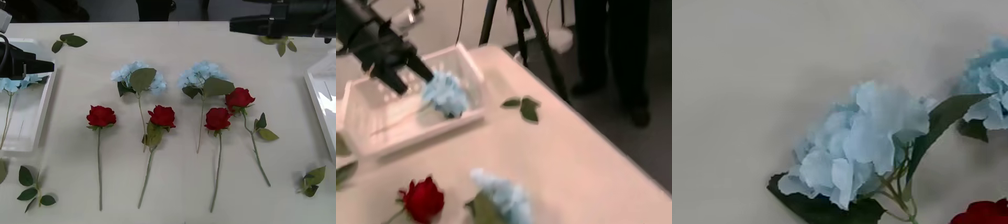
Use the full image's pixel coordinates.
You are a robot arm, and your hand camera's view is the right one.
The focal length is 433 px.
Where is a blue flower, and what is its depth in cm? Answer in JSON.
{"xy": [858, 142], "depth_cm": 30.4}
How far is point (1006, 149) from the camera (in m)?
0.49
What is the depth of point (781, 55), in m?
0.41
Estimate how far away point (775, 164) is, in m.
0.37
